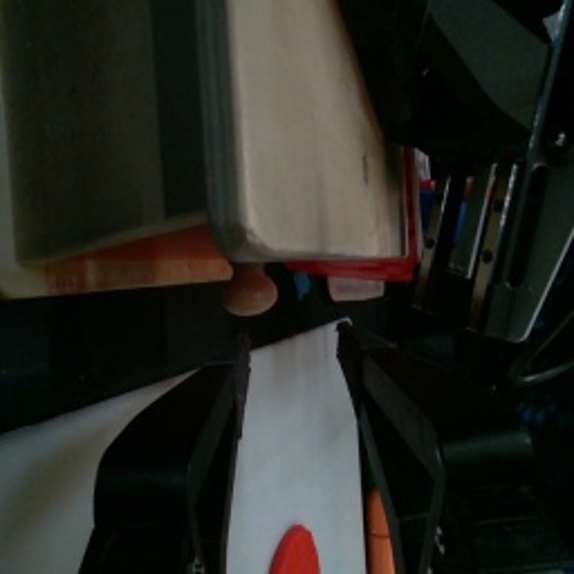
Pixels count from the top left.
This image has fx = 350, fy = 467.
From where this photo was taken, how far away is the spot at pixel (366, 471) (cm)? 36.4
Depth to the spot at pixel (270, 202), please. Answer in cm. 6.9
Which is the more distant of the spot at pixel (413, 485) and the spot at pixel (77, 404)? spot at pixel (77, 404)
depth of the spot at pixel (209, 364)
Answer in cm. 11.5
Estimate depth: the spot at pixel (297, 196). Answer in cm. 8.0
